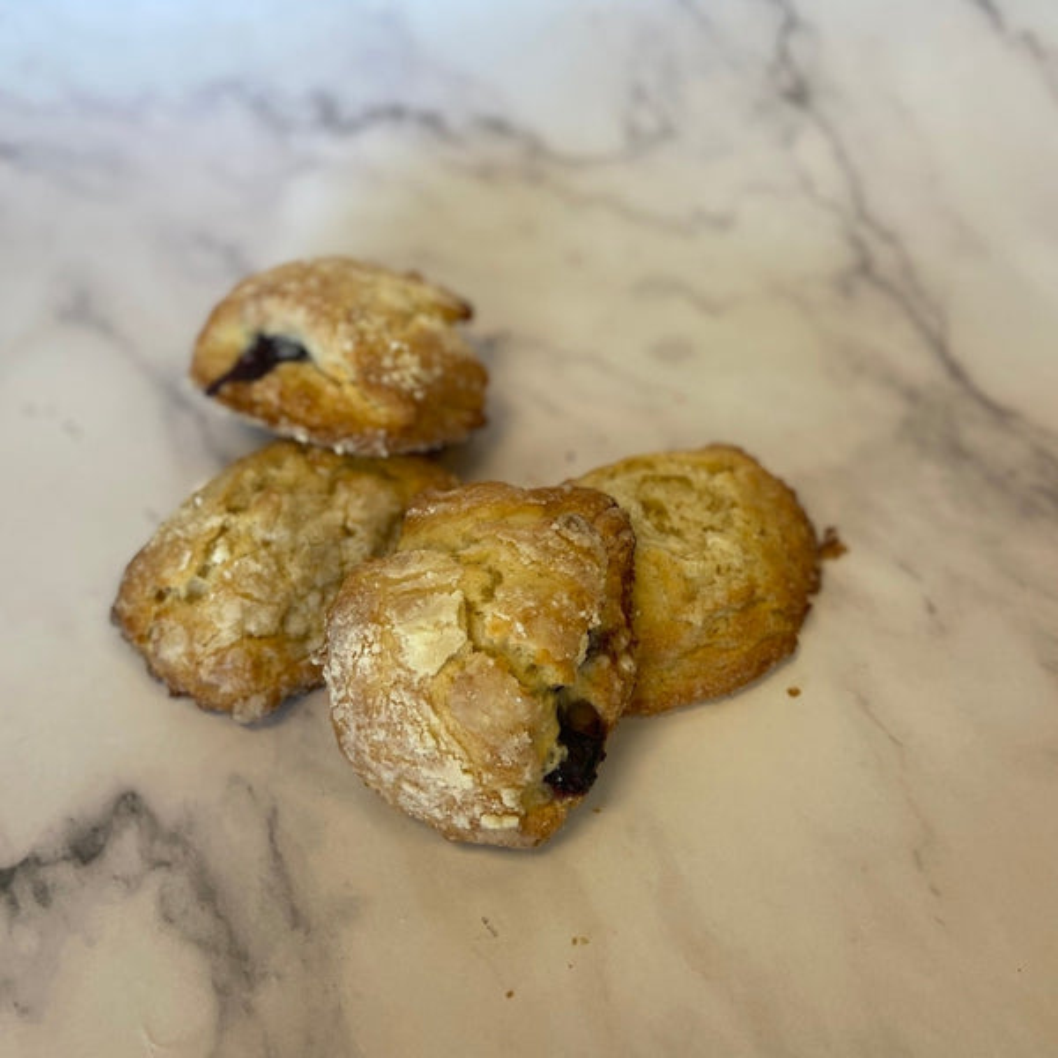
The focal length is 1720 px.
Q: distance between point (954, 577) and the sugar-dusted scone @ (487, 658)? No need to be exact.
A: Point (954, 577) and the sugar-dusted scone @ (487, 658) sit about 136 mm from each other.
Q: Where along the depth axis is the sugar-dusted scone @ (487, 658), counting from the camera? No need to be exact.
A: The picture puts the sugar-dusted scone @ (487, 658) at a depth of 383 mm.
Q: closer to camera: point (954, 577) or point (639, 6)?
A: Of point (954, 577) and point (639, 6), the one in front from the camera's view is point (954, 577).
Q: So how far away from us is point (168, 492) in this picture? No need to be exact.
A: The estimated depth of point (168, 492) from the camera is 484 mm.
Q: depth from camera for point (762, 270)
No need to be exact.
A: From the lens, point (762, 270) is about 527 mm away.
